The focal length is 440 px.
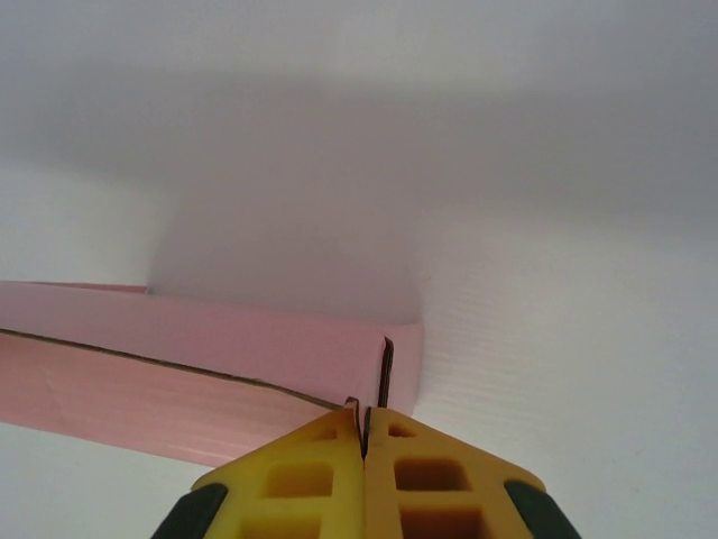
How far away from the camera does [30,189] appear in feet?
0.805

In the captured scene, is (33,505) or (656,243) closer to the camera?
(656,243)

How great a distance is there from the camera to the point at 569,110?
0.185 m

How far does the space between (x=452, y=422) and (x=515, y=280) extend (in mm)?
70

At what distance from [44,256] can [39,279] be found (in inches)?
0.52

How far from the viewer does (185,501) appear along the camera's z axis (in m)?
0.061

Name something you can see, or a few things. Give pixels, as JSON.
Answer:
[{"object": "box", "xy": [168, 359]}]

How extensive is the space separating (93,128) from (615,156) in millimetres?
259

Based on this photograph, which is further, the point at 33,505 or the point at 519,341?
the point at 33,505

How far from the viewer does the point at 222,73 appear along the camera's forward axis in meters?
0.219

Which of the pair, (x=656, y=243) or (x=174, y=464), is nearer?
(x=656, y=243)

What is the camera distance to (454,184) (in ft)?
0.642

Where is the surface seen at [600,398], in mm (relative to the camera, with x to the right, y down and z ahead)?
(102, 55, 184)

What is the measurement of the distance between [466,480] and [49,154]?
0.906ft

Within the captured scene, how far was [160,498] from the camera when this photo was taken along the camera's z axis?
0.230 meters

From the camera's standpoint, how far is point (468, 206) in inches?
7.67

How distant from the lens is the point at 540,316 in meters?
0.189

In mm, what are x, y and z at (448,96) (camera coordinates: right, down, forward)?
(39, -77, 196)
